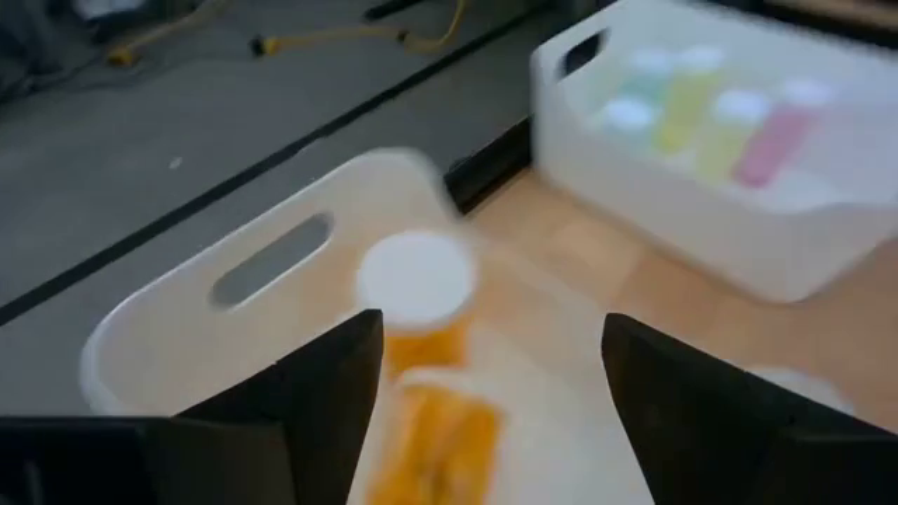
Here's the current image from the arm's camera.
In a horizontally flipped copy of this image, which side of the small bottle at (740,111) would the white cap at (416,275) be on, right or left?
right
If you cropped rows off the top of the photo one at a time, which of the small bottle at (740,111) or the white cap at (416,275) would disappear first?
the small bottle
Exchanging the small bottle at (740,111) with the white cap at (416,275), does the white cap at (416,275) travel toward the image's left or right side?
right
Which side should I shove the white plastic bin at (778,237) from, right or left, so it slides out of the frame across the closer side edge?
left
